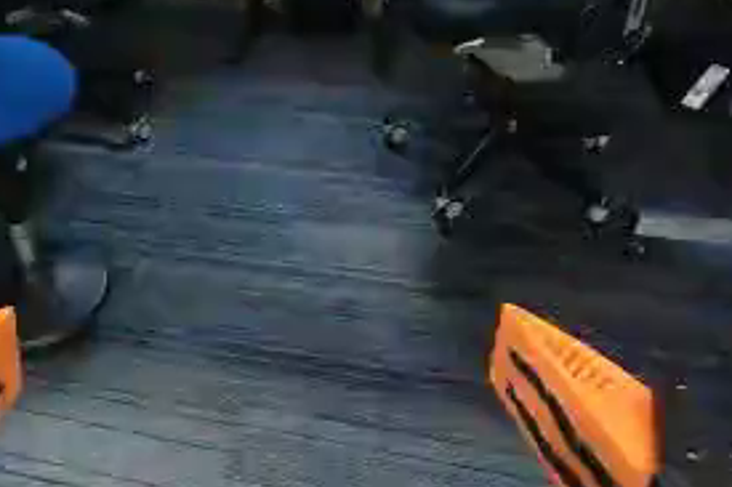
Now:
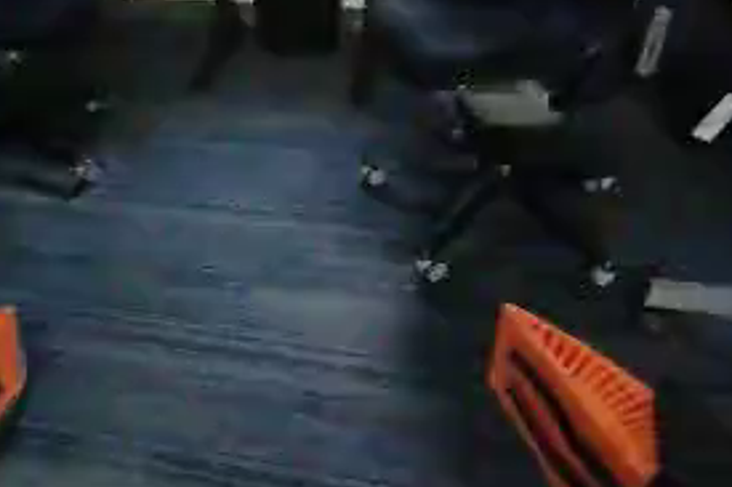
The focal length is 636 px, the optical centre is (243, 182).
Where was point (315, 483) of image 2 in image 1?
[353, 364]
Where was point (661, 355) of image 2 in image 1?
[646, 271]
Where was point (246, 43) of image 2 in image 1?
[273, 27]
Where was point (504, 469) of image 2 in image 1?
hidden
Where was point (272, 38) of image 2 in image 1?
[299, 21]
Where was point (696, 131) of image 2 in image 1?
[685, 99]
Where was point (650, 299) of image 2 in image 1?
[639, 228]
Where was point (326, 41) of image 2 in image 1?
[347, 24]
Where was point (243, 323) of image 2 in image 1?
[286, 248]
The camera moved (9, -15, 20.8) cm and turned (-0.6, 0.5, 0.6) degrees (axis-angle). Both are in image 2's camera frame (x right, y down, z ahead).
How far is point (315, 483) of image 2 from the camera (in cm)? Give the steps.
Same point in image 1: (353, 364)
Lens distortion: small
Corrected for the turn = (353, 364) rotated by (0.6, -0.5, -0.6) degrees = (349, 355)
Shift in y = 355 - 483 = -128 px
Pixels from centre = 355 - 182 = 173 px
Depth = (focal length · move down - pixels from centre · move ahead) / shift = (636 · (-15) - 173 · 20.8) / (-128) = (-9540 - 3598.4) / (-128) = -13138.4 / (-128) = 102.6 cm
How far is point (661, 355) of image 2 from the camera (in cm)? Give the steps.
Same point in image 1: (646, 271)
Lens distortion: small
Corrected for the turn = (646, 271) rotated by (0.6, -0.5, -0.6) degrees = (639, 260)
Shift in y = 260 - 355 = -95 px
Pixels from centre = 260 - 182 = 78 px
Depth = (focal length · move down - pixels from centre · move ahead) / shift = (636 · (-15) - 78 · 20.8) / (-95) = (-9540 - 1622.4) / (-95) = -11162.4 / (-95) = 117.5 cm
